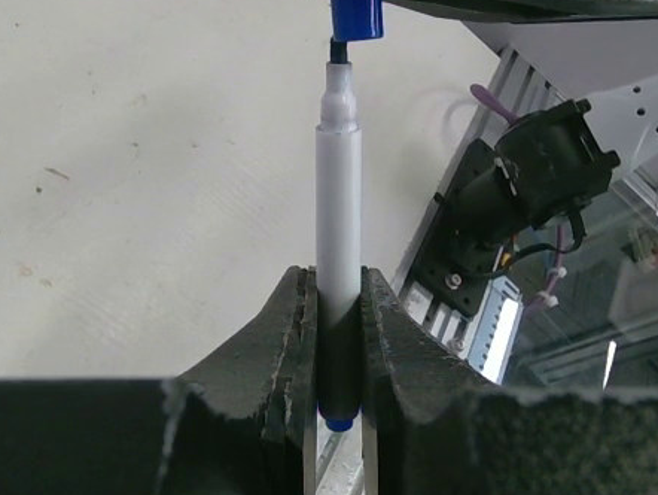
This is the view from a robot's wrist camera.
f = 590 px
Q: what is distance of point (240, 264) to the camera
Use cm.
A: 41.0 cm.
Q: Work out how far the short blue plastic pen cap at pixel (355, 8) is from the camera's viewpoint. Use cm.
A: 9.7 cm.
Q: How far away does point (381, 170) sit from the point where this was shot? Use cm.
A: 51.8 cm.
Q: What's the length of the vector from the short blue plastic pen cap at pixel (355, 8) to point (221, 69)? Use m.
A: 0.398 m.
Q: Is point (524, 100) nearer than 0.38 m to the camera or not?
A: No.
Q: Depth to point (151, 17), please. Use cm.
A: 45.5 cm.
